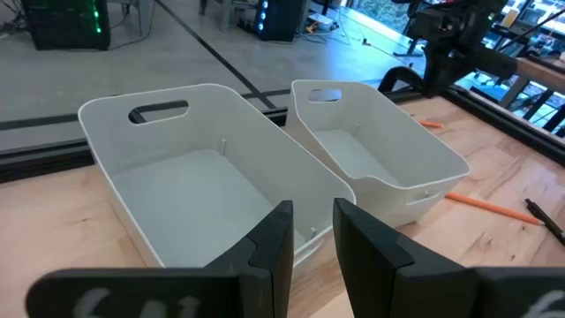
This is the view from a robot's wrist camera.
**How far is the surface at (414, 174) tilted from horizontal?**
~87 deg.

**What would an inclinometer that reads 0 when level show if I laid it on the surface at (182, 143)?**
~86 deg.

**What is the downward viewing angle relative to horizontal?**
~38 deg.

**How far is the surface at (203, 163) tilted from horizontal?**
~1 deg.

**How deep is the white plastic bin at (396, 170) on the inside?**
~0.077 m.

